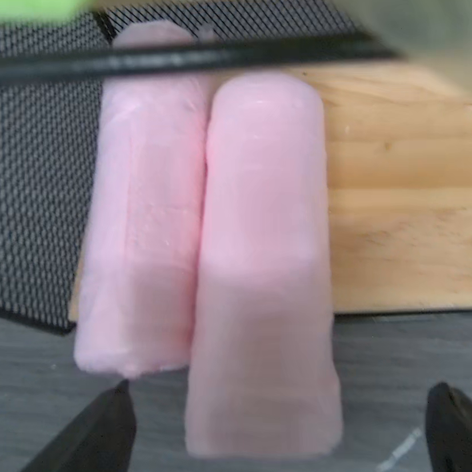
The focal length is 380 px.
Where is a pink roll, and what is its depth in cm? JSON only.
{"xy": [264, 407], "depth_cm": 11.5}
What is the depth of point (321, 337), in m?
0.126
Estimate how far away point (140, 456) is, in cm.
15.8
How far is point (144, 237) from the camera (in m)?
0.135
